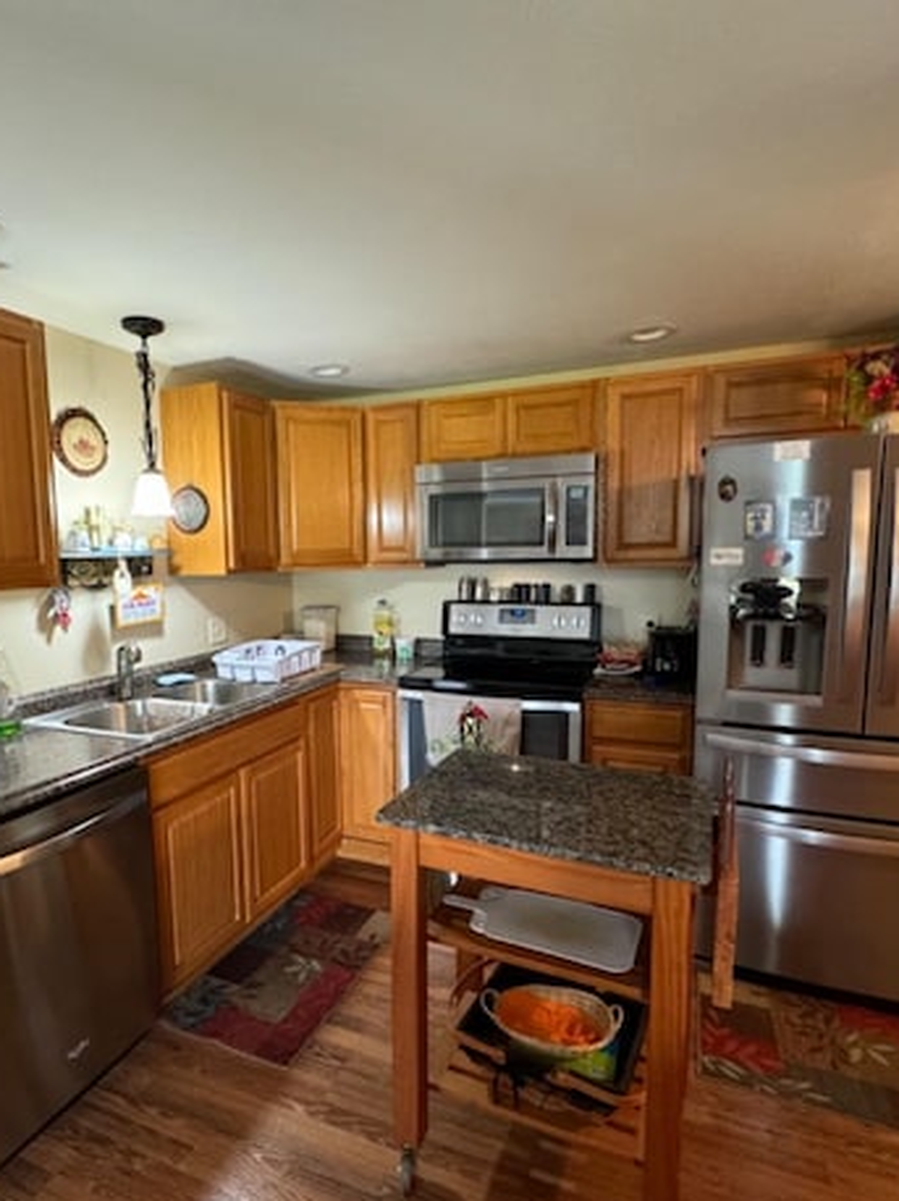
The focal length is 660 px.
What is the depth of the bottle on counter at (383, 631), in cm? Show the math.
Endpoints: (385, 597), (383, 657)
Real size ~ 34.1 cm
Apparent size = sqrt((385 - 383)**2 + (657 - 597)**2) = 60 px
Depth = focal length * real size / apparent size = 660 * 34.1 / 60 = 375.1 cm
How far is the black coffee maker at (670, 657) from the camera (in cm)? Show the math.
Endpoints: (670, 624), (670, 688)
Real size ~ 28.1 cm
Apparent size = 688 - 624 = 64 px
Depth = focal length * real size / apparent size = 660 * 28.1 / 64 = 289.8 cm
